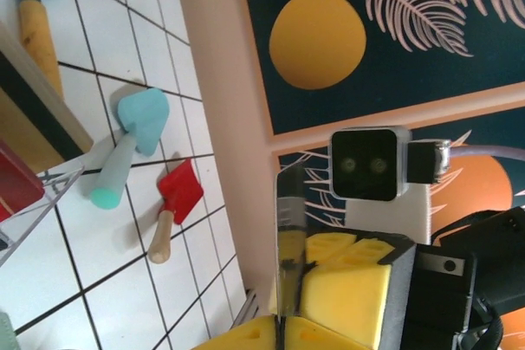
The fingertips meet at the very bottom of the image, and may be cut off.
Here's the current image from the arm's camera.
Question: How much more forward travel do the fingers need to be level with the pale handle located at (160, 249)? Use millimetres.
Answer: 225 mm along the approach axis.

Question: Is the pale handle located at (160, 249) located on the left relative to the gripper in this image?
Answer: Yes

